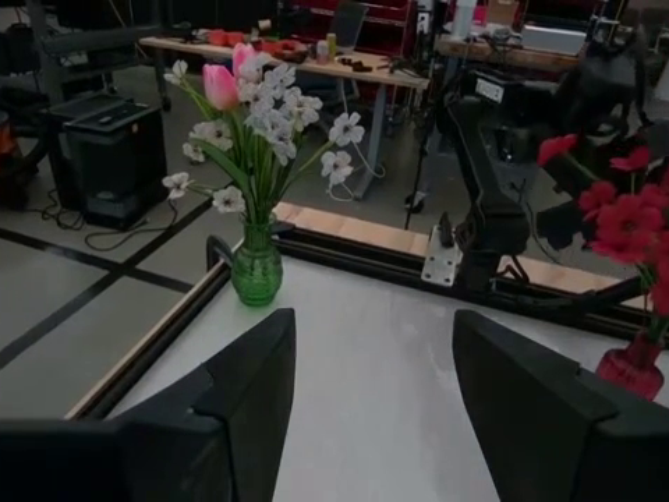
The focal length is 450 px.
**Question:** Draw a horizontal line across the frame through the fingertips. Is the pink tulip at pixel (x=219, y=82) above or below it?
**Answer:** above

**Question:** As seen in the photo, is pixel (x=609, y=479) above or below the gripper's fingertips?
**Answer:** below

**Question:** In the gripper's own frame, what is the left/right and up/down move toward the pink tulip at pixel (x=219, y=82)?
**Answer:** left 13.1 cm and up 6.4 cm

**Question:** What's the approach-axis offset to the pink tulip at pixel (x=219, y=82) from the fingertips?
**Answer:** 38.4 cm

